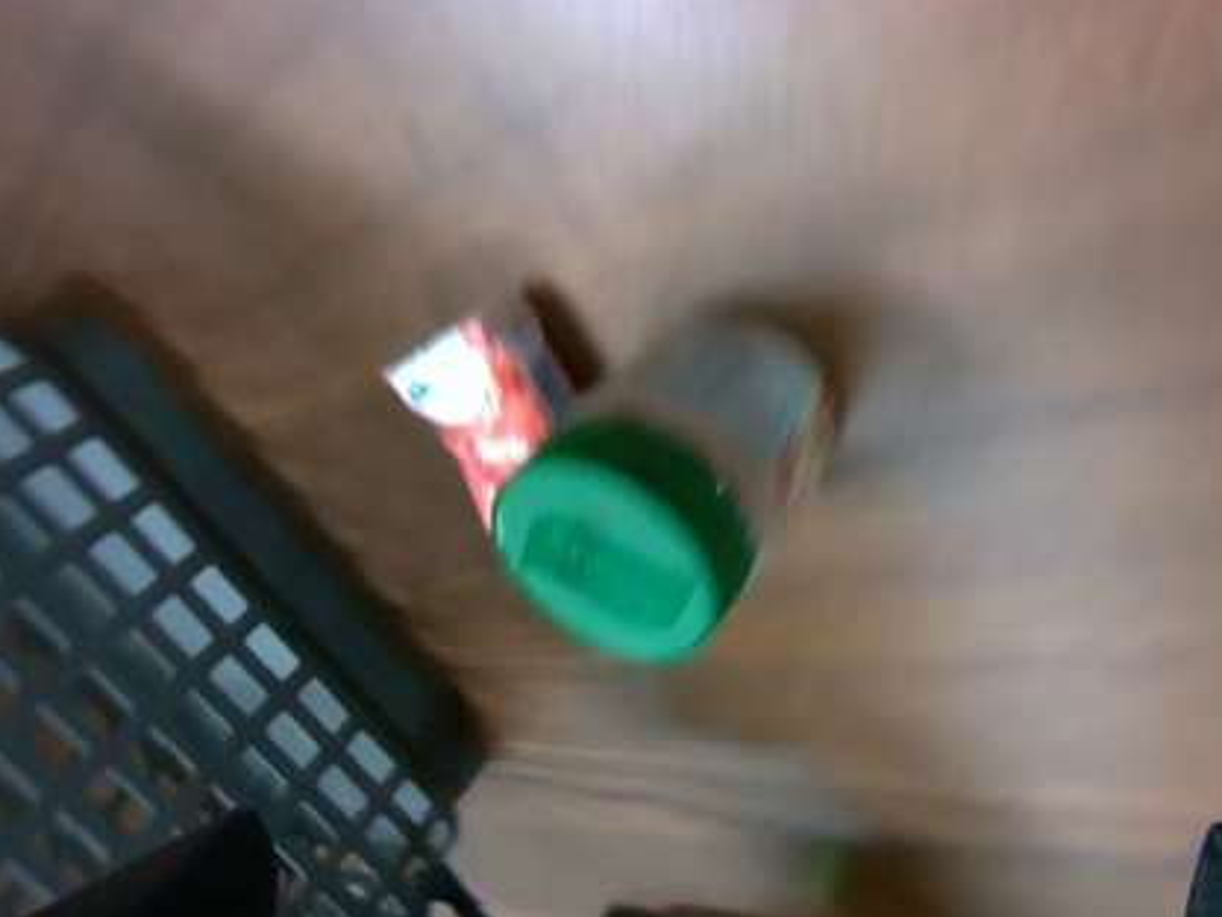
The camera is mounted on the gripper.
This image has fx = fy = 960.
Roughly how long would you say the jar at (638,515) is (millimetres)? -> 103 millimetres
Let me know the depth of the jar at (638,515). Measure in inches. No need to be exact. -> 9 inches
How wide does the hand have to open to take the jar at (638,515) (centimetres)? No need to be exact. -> 6 centimetres
